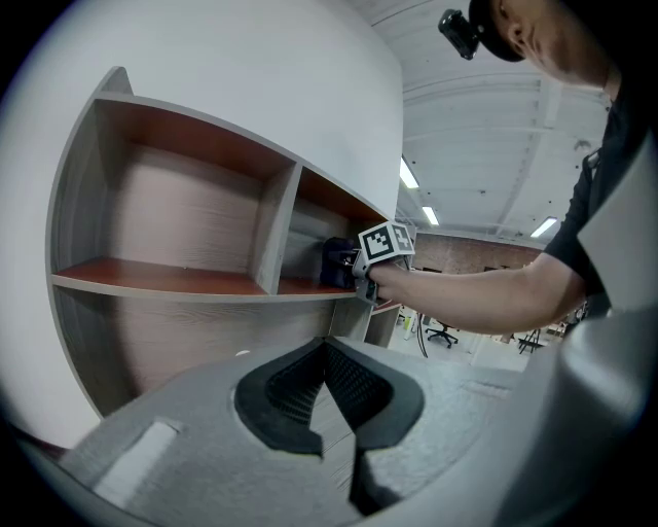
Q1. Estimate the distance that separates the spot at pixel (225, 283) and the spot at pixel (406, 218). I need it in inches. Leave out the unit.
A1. 208.8

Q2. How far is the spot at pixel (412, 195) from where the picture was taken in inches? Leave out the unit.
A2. 126.7

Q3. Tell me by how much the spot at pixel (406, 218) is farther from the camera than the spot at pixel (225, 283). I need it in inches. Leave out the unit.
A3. 171.4

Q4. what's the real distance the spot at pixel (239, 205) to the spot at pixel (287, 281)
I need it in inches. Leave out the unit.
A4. 7.6

